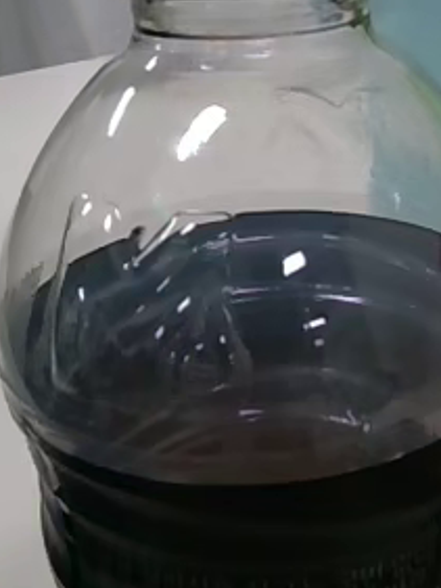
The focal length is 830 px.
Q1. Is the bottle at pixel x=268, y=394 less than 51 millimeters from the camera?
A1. no

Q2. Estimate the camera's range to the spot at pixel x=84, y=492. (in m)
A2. about 0.088 meters

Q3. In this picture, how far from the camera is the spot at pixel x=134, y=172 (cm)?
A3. about 8.4 centimeters

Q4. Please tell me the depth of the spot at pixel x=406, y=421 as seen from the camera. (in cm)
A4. about 8.2 centimeters

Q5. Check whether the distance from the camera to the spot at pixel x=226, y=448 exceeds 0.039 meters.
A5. yes

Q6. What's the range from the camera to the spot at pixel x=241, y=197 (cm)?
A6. about 8.2 centimeters

